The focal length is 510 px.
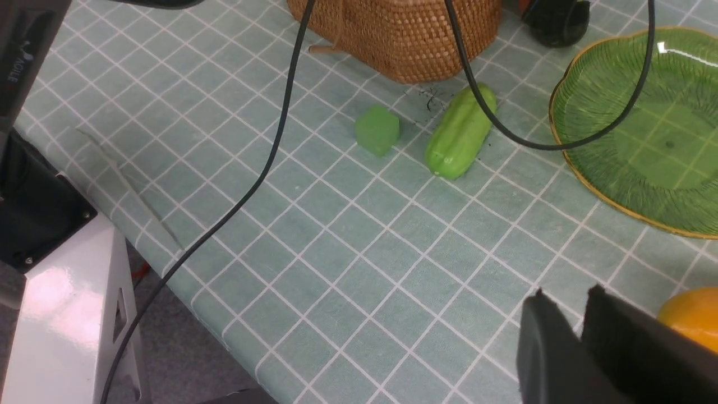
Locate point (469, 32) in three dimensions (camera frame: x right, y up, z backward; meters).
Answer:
(0.107, 0.193, -0.550)

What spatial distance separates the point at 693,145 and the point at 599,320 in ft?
1.704

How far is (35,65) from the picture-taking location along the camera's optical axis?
1.235 ft

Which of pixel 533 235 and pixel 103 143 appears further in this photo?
pixel 103 143

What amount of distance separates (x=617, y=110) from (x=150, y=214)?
51.6cm

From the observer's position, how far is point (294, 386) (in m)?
0.444

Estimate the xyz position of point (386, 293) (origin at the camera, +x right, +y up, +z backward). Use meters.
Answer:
(0.015, -0.078, -0.477)

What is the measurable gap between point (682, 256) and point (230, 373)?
42.41 inches

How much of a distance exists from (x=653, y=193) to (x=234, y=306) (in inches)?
16.58

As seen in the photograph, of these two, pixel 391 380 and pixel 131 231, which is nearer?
pixel 391 380

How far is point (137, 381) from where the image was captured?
61.0cm

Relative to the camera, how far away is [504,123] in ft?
1.837

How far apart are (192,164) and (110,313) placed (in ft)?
0.595

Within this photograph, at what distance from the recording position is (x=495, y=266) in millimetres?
481

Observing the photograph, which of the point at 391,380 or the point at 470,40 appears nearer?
the point at 391,380

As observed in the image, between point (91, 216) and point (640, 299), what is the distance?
563 mm

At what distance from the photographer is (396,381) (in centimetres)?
43.8

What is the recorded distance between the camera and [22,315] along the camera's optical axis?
1.714 feet

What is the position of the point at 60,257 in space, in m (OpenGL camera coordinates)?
(-0.333, -0.050, -0.551)

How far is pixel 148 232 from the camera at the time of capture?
0.536m

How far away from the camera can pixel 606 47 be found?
0.555 meters
